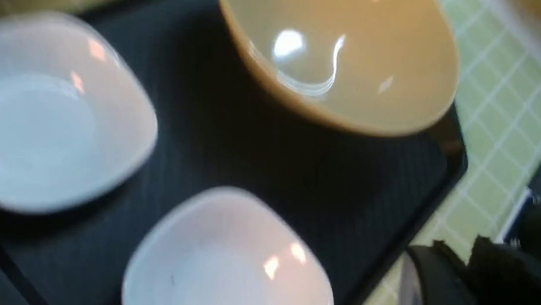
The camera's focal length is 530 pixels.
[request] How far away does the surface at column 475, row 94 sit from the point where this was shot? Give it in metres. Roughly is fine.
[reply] ~0.58 m
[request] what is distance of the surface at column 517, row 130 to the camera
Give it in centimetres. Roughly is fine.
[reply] ~59 cm
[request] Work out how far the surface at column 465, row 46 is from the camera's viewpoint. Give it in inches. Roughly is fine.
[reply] ~24 in
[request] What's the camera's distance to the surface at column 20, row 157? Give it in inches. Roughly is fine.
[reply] ~12 in
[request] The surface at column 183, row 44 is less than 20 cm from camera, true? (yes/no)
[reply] no
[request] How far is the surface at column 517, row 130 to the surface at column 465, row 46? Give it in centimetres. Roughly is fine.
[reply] ~11 cm
